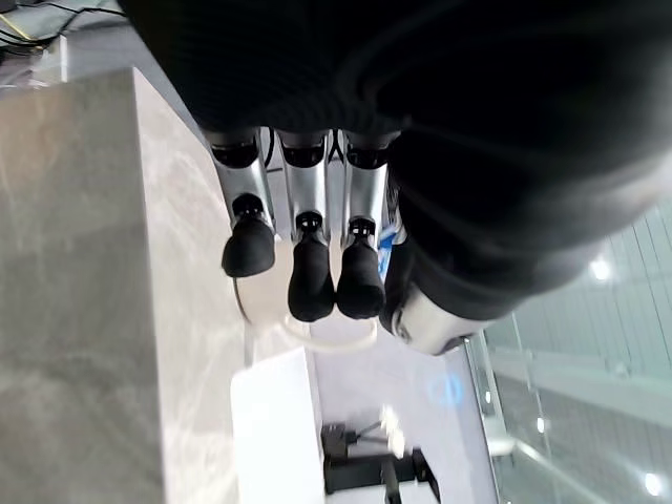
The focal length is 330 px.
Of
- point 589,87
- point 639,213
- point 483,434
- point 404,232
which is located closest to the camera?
point 589,87

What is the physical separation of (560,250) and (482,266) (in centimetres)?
1.7

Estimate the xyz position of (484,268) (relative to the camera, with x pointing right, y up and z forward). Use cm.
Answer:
(3.4, 0.1, 8.2)

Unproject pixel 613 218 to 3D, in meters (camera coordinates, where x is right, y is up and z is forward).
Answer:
(0.050, 0.010, 0.062)

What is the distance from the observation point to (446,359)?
25.83 inches

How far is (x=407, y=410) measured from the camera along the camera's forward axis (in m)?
0.641

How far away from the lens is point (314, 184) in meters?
0.137

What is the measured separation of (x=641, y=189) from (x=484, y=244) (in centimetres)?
2.7

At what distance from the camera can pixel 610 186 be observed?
2.17 inches

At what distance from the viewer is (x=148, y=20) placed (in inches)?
2.44

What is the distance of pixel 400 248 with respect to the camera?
4.22 inches

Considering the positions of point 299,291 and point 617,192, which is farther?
point 299,291

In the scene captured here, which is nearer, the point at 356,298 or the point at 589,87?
the point at 589,87

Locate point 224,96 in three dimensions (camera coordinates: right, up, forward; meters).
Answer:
(-0.028, 0.040, 0.077)

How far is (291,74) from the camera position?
63 mm

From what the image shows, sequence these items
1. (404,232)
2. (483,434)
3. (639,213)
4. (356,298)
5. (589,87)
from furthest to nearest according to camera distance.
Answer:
(483,434) > (356,298) > (404,232) > (639,213) > (589,87)

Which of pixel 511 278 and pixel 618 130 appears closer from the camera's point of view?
pixel 618 130

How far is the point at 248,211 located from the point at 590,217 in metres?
0.112

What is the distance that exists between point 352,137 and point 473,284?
0.196ft

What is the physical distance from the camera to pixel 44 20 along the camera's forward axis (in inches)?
27.27

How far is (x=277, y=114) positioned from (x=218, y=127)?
0.89 inches

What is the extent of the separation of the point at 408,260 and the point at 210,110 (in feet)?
0.225

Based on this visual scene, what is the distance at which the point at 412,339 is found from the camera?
0.430 feet
